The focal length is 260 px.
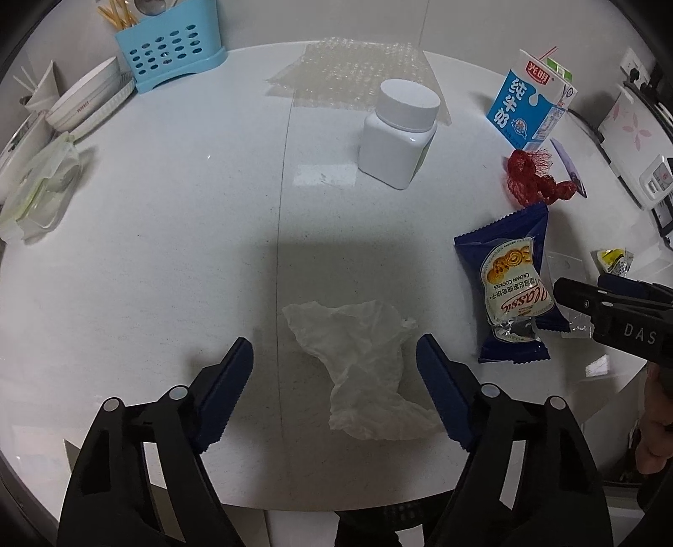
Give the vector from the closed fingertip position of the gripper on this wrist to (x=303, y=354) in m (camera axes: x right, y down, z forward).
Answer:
(-0.016, 0.006, 0.000)

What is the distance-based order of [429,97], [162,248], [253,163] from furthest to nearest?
[253,163] → [162,248] → [429,97]

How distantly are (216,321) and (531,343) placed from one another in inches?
6.95

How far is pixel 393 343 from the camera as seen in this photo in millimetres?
133

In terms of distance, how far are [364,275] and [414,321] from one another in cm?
3.9

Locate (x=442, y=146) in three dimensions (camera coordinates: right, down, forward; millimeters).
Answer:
(96, -115, 195)

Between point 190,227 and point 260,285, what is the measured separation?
0.070 metres

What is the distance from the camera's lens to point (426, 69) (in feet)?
0.870

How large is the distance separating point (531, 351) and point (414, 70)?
13.85 inches

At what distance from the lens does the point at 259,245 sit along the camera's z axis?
15.2 cm

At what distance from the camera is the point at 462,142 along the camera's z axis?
20.1cm

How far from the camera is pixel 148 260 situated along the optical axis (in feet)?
0.479

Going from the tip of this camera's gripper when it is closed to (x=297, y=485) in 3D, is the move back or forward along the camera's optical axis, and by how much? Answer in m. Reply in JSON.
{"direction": "back", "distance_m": 0.027}

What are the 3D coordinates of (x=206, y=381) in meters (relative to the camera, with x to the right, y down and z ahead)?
(-0.044, 0.036, 0.077)

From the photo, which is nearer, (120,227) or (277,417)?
(277,417)

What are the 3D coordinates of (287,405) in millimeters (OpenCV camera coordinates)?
(-24, 66, 120)

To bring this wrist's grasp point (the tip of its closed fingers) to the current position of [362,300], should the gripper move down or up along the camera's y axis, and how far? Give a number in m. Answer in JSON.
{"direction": "up", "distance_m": 0.022}

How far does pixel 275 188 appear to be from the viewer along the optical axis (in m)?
0.169

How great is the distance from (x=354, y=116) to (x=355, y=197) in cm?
10.0

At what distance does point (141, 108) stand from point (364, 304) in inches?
15.41

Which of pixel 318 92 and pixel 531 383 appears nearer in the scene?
pixel 531 383

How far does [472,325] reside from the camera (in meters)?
0.138

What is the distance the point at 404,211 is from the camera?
0.166 m

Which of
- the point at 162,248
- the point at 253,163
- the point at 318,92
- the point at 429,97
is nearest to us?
the point at 429,97

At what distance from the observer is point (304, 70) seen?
24.0 cm

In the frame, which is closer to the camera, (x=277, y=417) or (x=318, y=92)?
(x=277, y=417)

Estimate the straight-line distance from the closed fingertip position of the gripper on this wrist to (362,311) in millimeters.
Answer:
24
